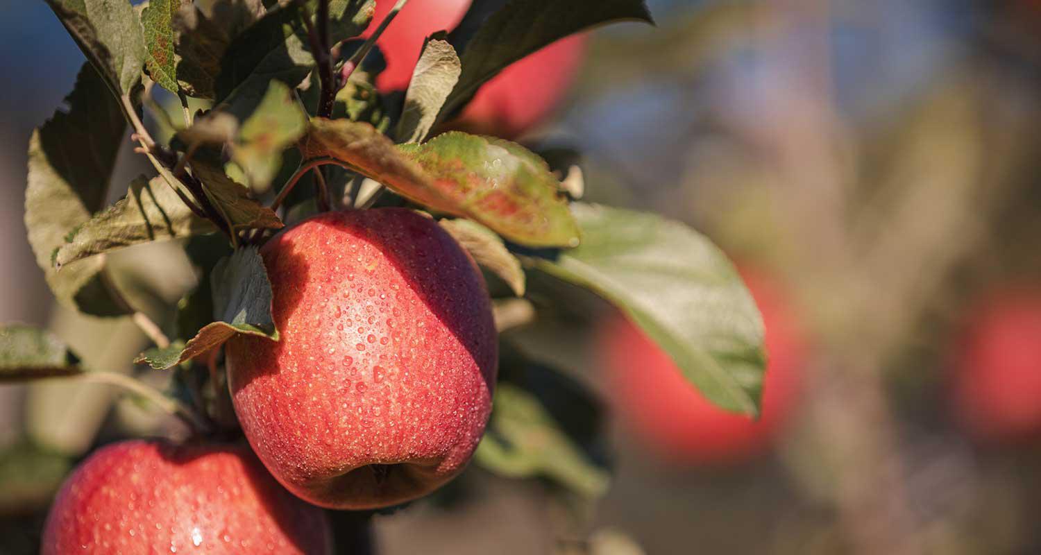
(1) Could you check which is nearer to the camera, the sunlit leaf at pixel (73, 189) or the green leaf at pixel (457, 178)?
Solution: green leaf
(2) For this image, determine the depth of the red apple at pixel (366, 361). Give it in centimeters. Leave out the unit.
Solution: 36.0
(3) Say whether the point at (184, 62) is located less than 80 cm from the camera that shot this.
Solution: yes
